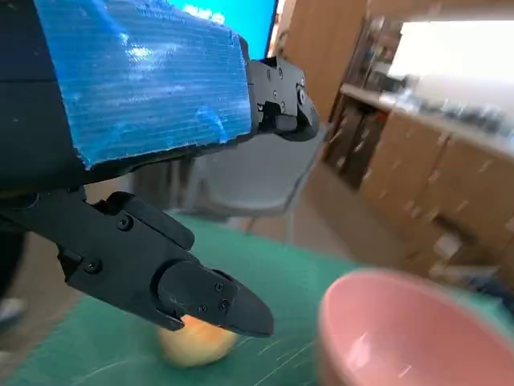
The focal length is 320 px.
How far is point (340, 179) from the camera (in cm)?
271.7
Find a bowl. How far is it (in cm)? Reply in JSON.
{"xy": [418, 330], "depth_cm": 35.2}
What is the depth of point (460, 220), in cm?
166.5
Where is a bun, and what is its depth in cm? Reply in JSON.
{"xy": [197, 342], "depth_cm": 28.4}
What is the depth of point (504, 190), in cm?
149.6
